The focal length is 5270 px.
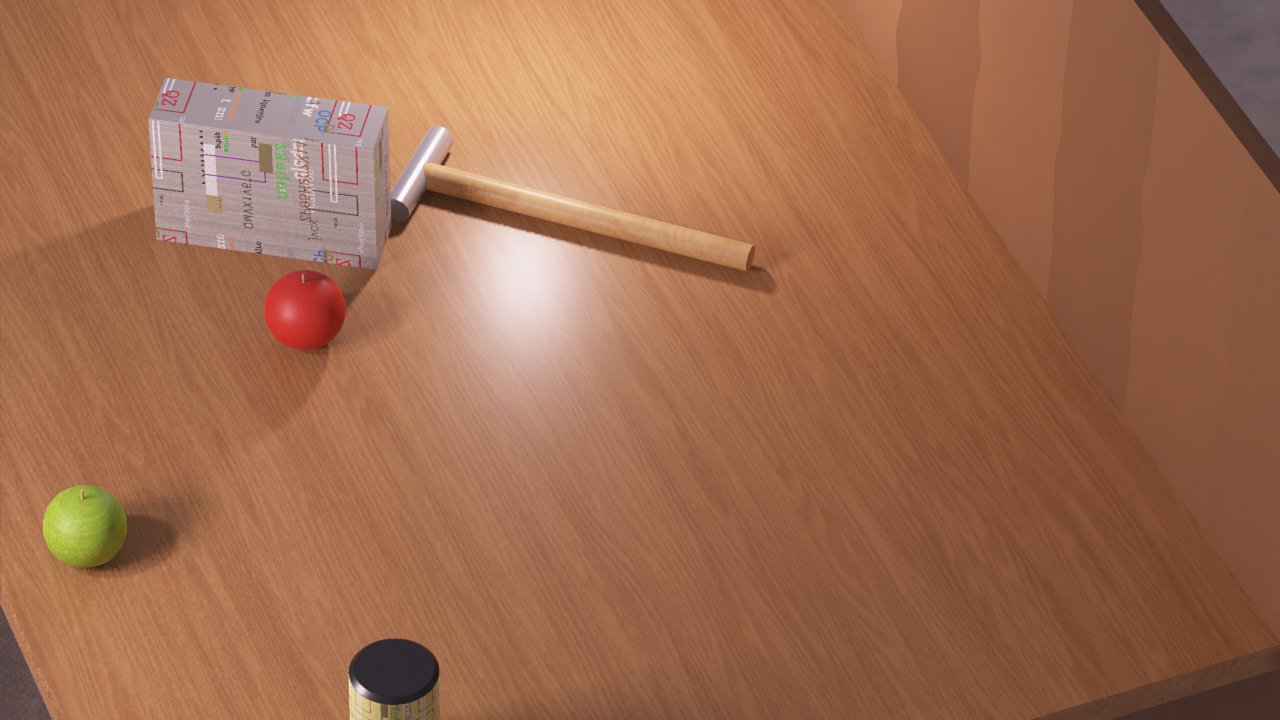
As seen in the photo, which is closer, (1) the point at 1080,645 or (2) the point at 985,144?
(1) the point at 1080,645

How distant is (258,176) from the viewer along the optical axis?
4.75m

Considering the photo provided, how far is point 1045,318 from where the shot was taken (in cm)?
476.9

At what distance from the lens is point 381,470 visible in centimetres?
461.5

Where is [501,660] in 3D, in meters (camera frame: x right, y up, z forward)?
(-0.117, -0.254, 4.449)

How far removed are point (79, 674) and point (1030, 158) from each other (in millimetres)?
981

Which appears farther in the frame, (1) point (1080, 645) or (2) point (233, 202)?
(2) point (233, 202)

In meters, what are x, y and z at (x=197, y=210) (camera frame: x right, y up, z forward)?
(-0.403, 0.136, 4.797)

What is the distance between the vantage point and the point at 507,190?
485.1 cm

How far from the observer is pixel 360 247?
479.0 centimetres

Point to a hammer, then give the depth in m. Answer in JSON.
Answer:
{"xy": [552, 207], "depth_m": 4.839}

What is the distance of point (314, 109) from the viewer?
474.5 cm

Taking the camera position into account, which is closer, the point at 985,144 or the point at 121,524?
the point at 121,524

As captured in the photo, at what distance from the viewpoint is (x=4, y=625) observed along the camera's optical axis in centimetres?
540.6

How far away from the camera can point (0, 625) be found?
5.41m

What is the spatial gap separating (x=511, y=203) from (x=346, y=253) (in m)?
0.17

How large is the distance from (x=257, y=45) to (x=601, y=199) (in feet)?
1.30

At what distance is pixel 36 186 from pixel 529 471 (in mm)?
594
